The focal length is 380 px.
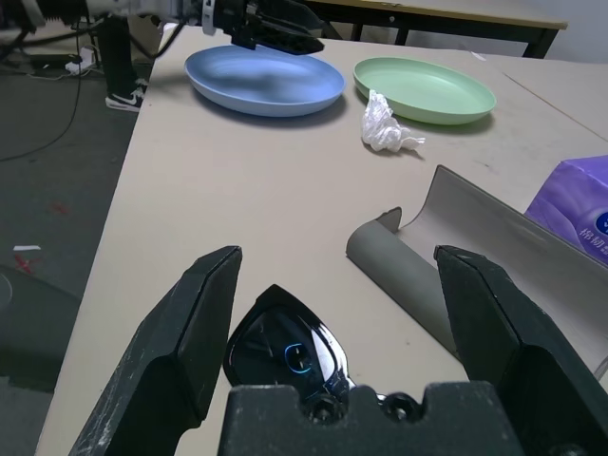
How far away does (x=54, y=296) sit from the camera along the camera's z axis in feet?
1.285

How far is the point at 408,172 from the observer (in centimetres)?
36.3

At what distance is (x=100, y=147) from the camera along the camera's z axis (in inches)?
62.26

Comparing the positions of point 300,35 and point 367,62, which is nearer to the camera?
point 300,35

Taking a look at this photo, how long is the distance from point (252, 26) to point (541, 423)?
41.4 centimetres

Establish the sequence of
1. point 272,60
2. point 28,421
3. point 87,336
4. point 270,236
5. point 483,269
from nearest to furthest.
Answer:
1. point 483,269
2. point 87,336
3. point 270,236
4. point 272,60
5. point 28,421

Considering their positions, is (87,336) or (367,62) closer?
(87,336)

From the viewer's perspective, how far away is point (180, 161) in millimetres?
319

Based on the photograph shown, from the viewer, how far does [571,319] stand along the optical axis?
0.779 feet

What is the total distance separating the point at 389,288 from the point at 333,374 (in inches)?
2.91

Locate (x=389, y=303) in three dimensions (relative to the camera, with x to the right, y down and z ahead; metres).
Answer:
(0.057, 0.048, 0.236)

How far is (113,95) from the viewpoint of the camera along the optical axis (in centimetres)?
174.9

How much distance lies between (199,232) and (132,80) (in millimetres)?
1763

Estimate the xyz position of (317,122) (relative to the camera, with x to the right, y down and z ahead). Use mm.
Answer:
(21, -116, 416)

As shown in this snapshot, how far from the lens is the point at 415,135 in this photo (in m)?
0.430

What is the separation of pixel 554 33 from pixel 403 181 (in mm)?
1257

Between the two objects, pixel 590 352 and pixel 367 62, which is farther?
pixel 367 62

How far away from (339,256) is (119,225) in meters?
0.150

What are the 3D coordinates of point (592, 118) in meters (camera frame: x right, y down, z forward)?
(0.444, -0.164, 0.562)

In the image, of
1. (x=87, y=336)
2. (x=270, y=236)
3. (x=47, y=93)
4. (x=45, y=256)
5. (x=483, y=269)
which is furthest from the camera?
(x=47, y=93)

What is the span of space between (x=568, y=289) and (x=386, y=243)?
117mm

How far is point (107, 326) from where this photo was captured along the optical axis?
194mm

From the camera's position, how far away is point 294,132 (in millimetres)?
390
